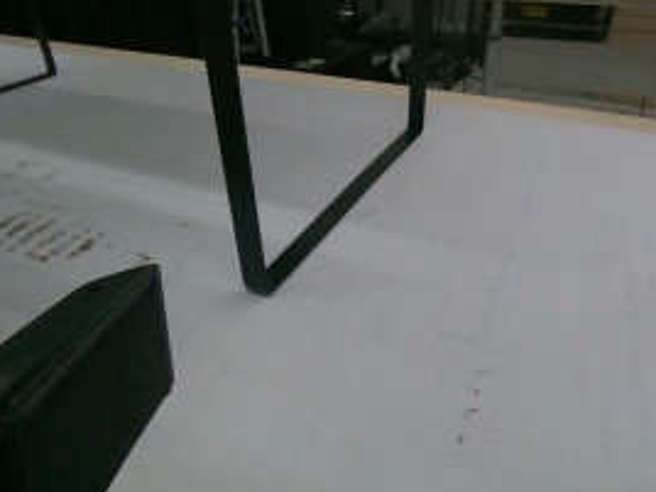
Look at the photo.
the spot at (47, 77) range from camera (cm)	50.8
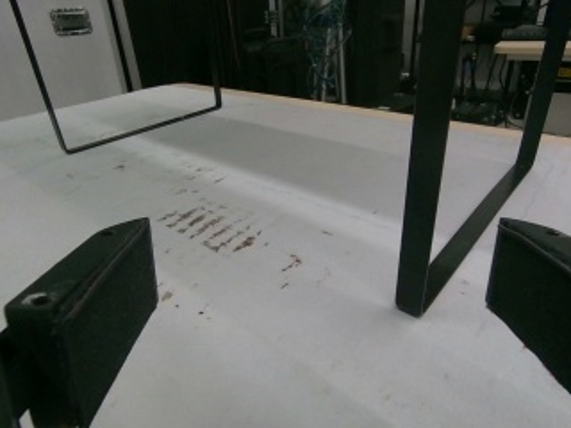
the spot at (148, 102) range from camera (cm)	55.6
